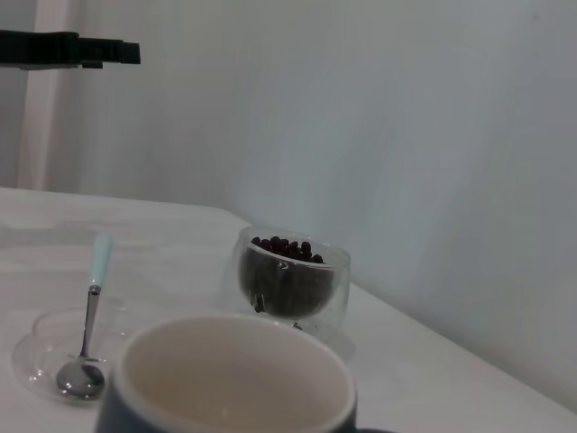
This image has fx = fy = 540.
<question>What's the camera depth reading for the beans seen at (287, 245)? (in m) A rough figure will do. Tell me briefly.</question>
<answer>Roughly 0.40 m from the viewpoint.</answer>
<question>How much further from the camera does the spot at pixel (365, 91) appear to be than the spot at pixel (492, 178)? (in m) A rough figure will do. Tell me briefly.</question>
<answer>0.10 m behind.</answer>
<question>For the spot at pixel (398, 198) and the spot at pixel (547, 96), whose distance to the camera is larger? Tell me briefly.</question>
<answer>The farther one is the spot at pixel (398, 198).</answer>
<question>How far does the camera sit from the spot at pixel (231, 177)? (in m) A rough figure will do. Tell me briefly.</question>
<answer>0.77 m, roughly.</answer>
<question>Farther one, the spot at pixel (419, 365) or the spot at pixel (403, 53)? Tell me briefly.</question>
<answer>Probably the spot at pixel (403, 53).</answer>
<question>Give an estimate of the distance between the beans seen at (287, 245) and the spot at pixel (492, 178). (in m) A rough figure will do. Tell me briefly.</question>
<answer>roughly 0.21 m</answer>
